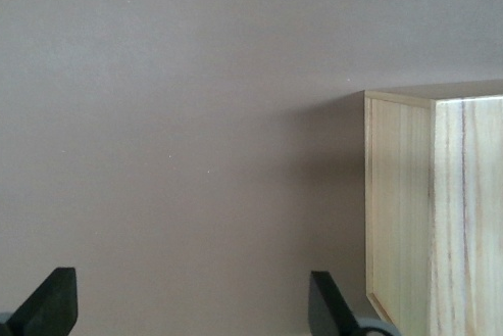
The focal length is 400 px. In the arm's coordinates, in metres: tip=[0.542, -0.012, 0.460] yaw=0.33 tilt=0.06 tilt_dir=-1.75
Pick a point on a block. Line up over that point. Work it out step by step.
Block: pixel (454, 149)
Where the gripper would land: (220, 142)
Offset right in the picture ≈ 0.248 m
Offset up in the picture ≈ 0.018 m
Picture right, in the arm's axes = (cos(yaw), sin(yaw)) = (cos(0.33), sin(0.33)) = (0.946, 0.324)
Picture up, in the arm's axes = (-sin(yaw), cos(yaw)) = (-0.324, 0.946)
Move = offset right * picture right + offset up * picture up = 0.248 * (0.946, 0.324) + 0.018 * (-0.324, 0.946) = (0.229, 0.097) m
New position = tip + move = (0.542, -0.012) + (0.229, 0.097) = (0.771, 0.085) m
Distance to move = sqrt(0.229^2 + 0.097^2) = 0.249 m
Lined up before moving (within 0.02 m)? 0.249 >= 0.02, so no
